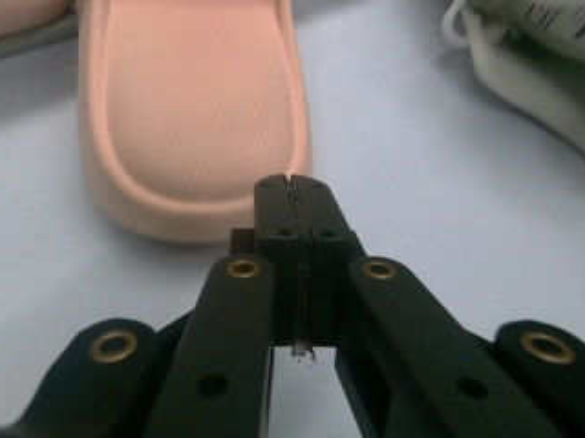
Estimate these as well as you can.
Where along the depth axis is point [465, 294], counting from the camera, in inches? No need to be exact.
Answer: 6
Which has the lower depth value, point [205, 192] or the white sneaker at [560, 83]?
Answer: point [205, 192]
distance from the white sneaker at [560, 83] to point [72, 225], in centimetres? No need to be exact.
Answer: 25
